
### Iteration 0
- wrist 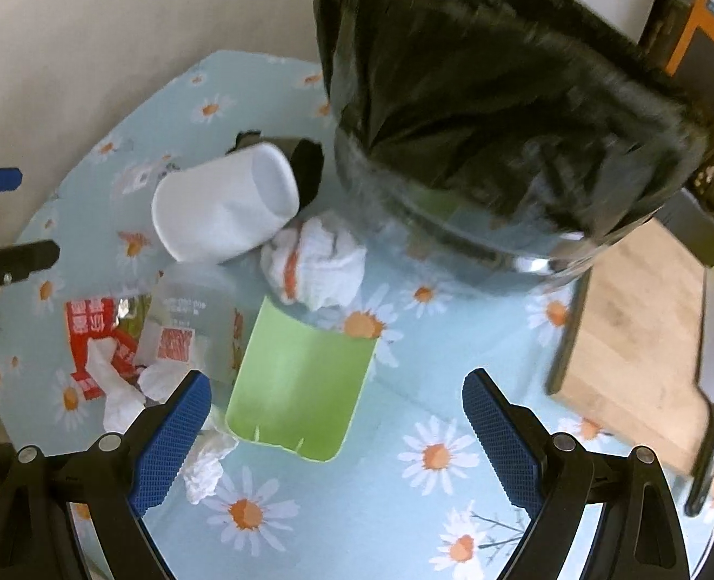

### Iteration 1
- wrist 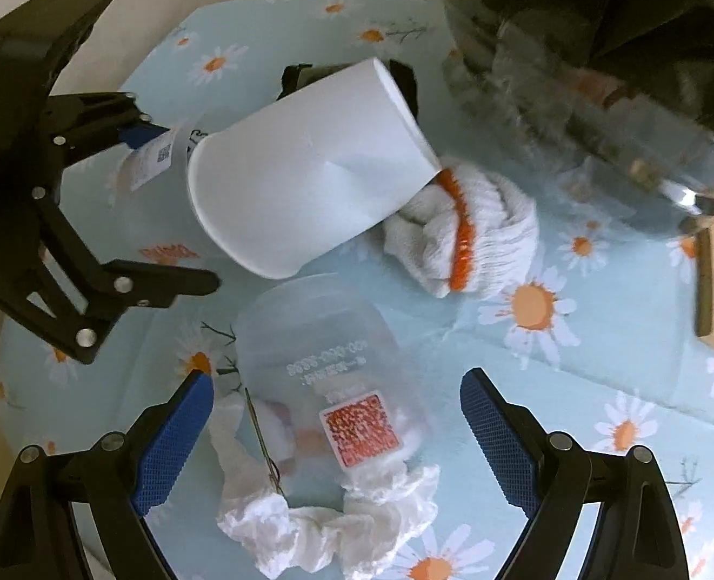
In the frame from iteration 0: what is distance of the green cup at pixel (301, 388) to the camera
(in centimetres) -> 19.3
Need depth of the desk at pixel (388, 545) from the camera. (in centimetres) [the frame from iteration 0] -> 17.1
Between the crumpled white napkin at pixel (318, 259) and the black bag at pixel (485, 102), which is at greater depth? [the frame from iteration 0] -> crumpled white napkin
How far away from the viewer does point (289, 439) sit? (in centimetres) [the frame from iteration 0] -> 17.5
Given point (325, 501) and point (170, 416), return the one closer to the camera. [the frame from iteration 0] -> point (170, 416)
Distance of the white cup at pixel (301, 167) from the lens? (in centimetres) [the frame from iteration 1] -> 11.0
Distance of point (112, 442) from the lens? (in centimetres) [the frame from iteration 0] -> 6.1
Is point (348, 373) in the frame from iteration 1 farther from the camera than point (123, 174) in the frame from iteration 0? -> No
